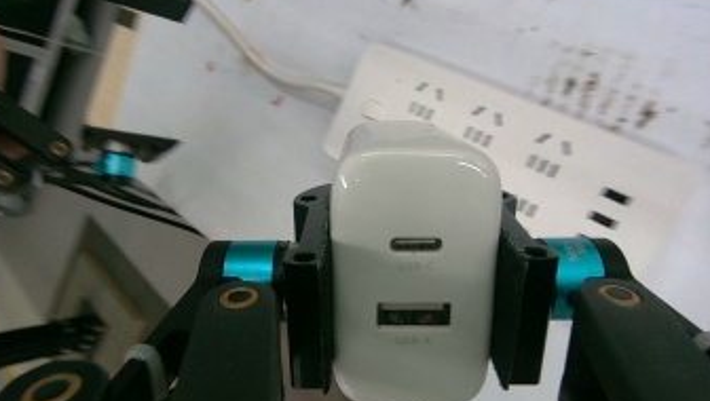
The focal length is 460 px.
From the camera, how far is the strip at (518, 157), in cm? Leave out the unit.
26.7
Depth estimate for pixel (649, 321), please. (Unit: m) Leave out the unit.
0.065
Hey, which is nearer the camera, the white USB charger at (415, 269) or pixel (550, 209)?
white USB charger at (415, 269)
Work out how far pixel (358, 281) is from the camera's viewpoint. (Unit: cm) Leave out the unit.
8.8
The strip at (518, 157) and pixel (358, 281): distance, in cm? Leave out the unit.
20.7
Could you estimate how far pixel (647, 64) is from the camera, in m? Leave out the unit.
0.260
